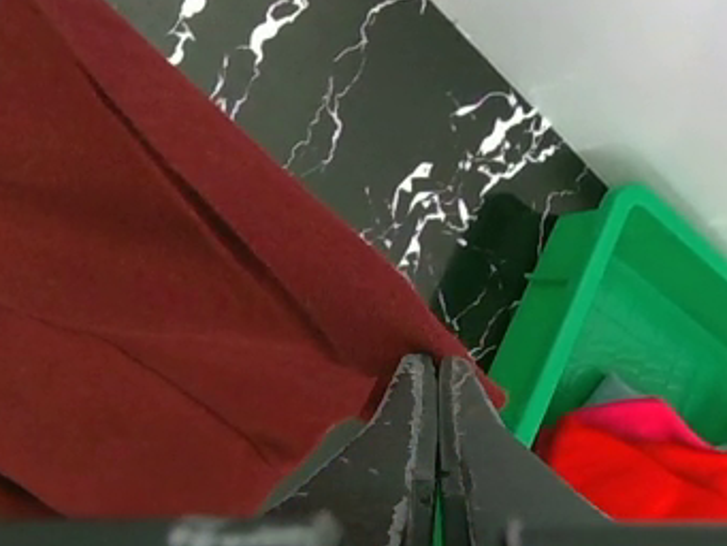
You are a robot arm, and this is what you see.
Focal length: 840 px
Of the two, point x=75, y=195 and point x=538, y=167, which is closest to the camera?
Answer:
Point x=75, y=195
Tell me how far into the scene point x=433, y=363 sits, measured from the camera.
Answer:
Approximately 140 mm
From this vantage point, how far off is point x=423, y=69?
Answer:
Approximately 435 mm
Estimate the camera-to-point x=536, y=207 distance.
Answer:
Approximately 475 mm
